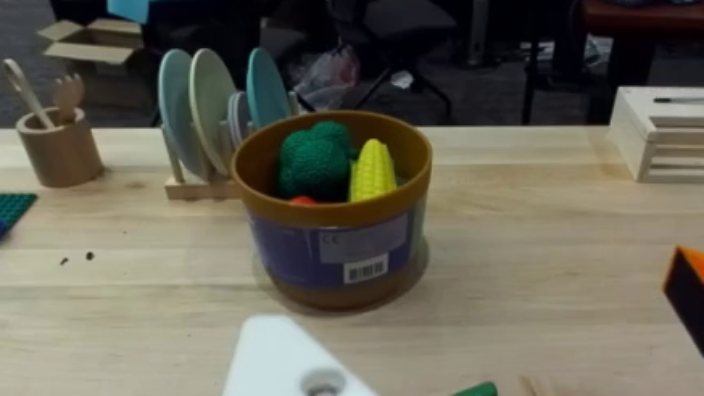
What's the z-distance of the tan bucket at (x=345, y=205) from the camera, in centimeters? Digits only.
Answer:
36
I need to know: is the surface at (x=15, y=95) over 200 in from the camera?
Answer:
nope
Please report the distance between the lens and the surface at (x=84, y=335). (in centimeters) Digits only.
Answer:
42
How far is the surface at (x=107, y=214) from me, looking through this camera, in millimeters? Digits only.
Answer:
547
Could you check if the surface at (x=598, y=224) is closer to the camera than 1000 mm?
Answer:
yep
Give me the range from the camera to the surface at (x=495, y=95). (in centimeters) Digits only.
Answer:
290
